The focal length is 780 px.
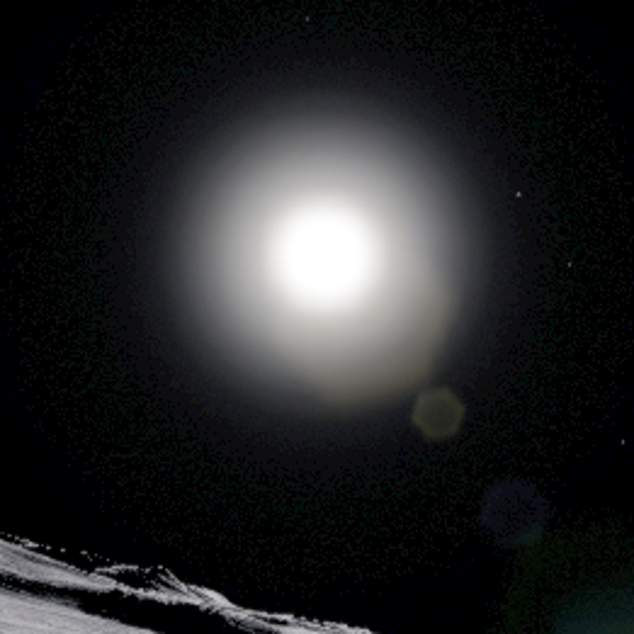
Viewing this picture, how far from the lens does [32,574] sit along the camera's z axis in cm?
6829

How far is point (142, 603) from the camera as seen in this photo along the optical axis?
60.1 meters

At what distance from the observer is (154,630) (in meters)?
52.6

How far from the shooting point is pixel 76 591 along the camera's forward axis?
6307cm

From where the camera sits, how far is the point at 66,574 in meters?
74.0

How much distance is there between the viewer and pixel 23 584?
6134cm
